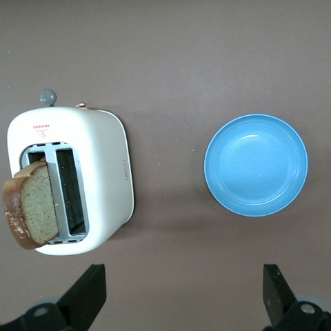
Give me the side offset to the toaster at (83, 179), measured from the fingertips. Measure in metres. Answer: Maybe 0.161 metres to the left.
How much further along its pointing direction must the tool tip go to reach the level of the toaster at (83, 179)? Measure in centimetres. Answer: 22.0 centimetres along the approach axis.
